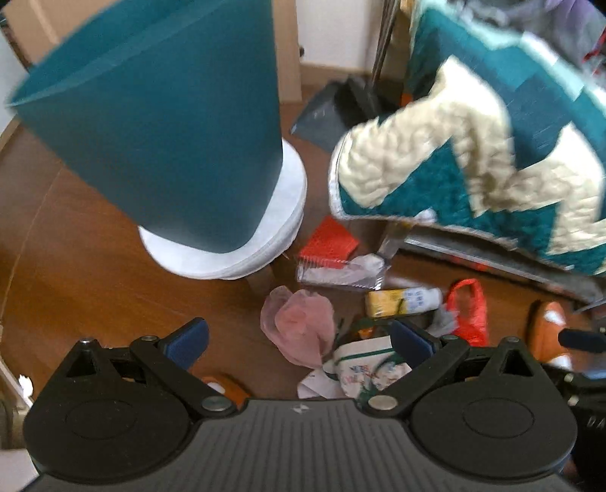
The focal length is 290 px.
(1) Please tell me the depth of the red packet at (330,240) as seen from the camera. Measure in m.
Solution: Roughly 0.582 metres from the viewpoint.
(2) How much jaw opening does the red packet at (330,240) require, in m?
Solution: I'd estimate 0.090 metres.
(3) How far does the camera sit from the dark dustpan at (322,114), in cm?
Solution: The camera is 69.8 centimetres from the dark dustpan at (322,114).
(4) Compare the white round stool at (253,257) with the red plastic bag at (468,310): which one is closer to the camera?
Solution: I'd say the white round stool.
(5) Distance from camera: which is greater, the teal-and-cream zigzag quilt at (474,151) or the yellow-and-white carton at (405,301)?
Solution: The yellow-and-white carton is farther.
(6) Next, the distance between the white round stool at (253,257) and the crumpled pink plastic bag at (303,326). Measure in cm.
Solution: 15.4 centimetres
